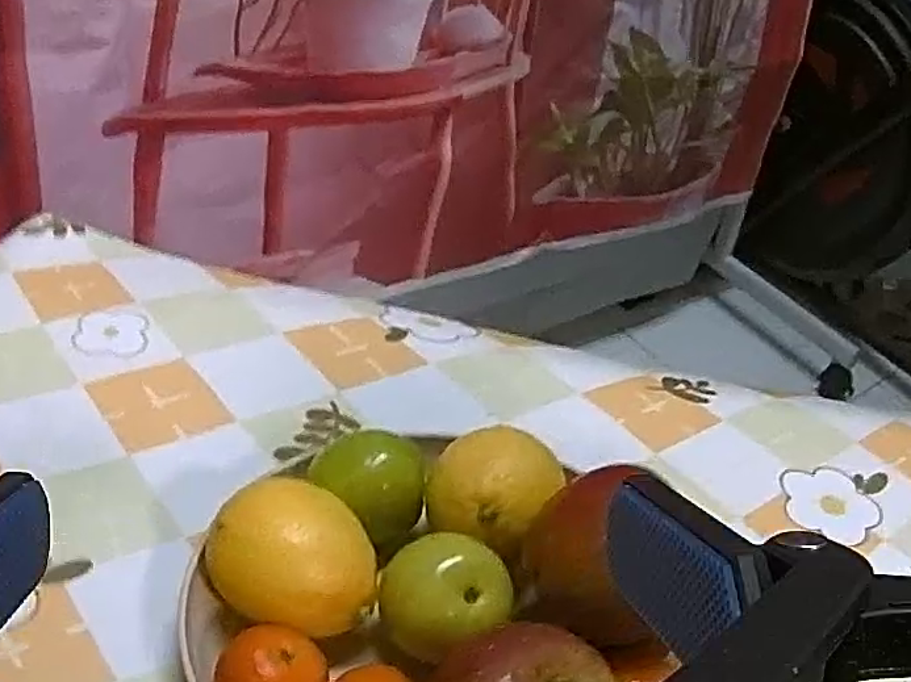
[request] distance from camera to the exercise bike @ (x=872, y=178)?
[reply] Approximately 127.1 cm
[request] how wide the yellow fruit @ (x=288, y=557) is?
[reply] Approximately 6.1 cm
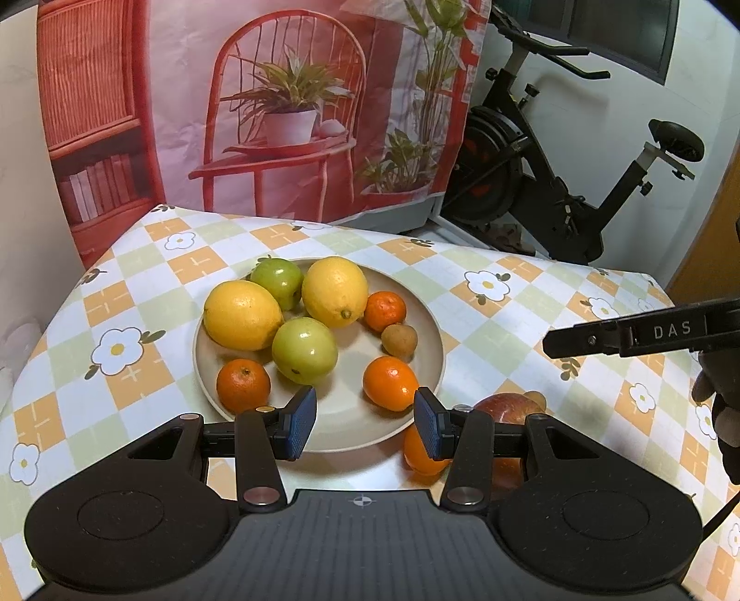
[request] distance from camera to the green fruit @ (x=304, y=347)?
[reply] Approximately 23.2 cm
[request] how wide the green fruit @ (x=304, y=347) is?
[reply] Approximately 4.5 cm
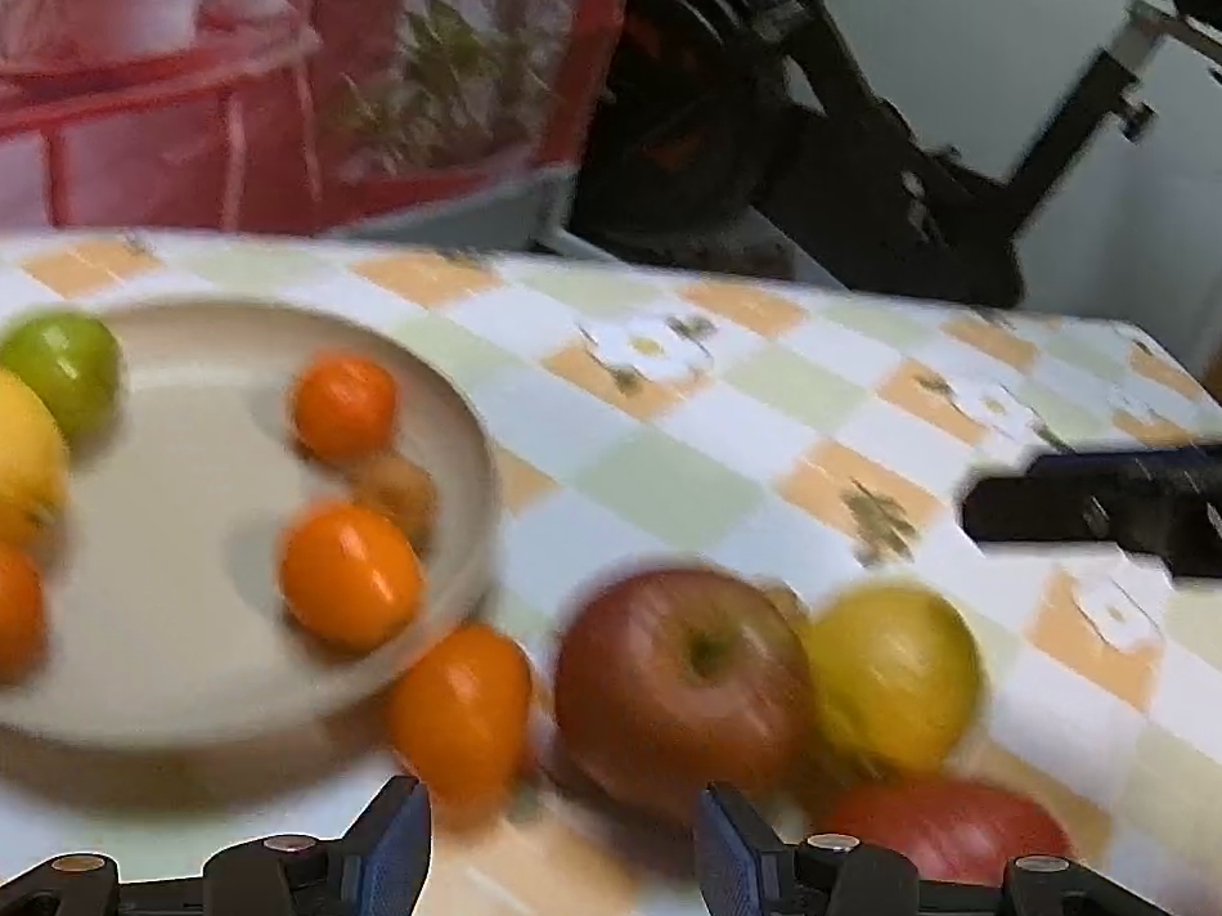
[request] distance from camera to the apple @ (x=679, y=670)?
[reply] Approximately 21.4 cm
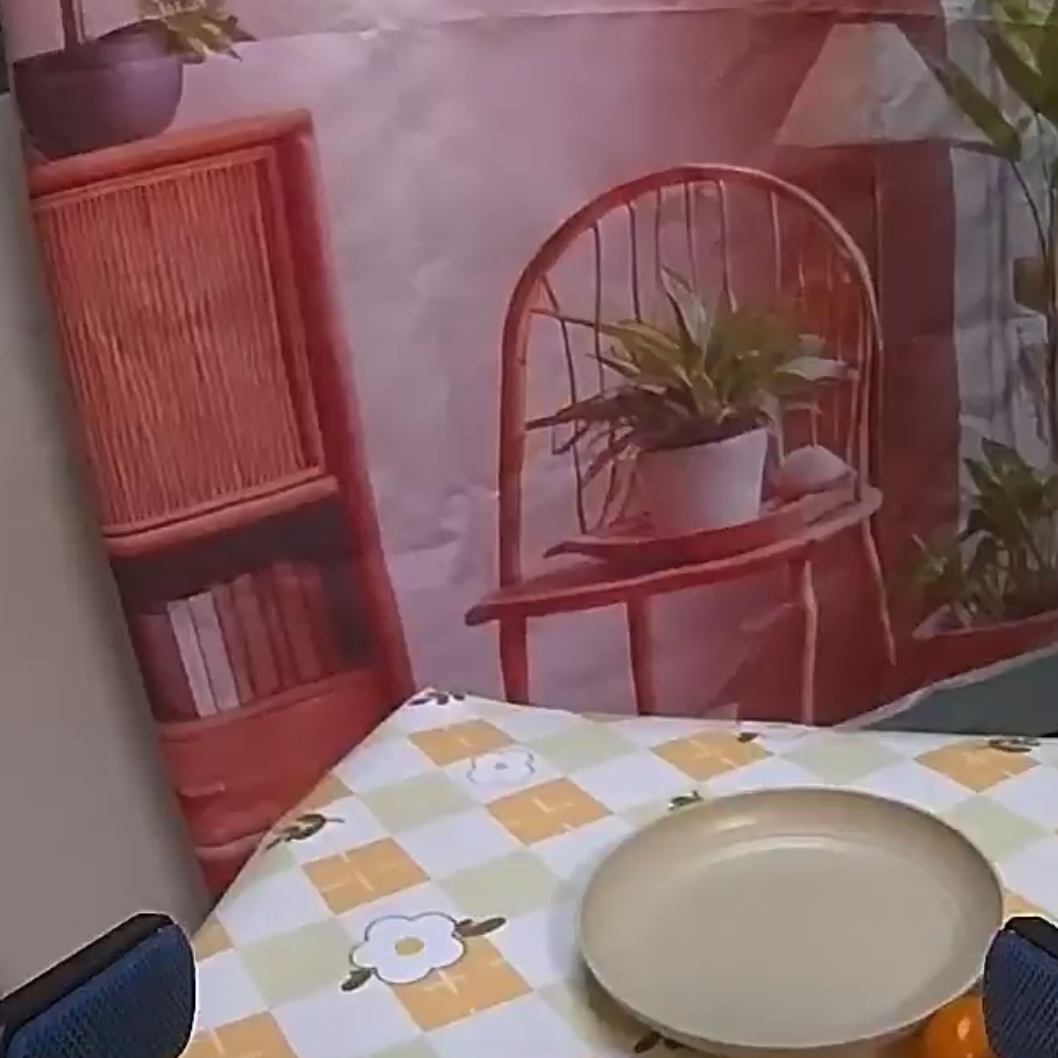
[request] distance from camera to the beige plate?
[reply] Approximately 57.4 cm
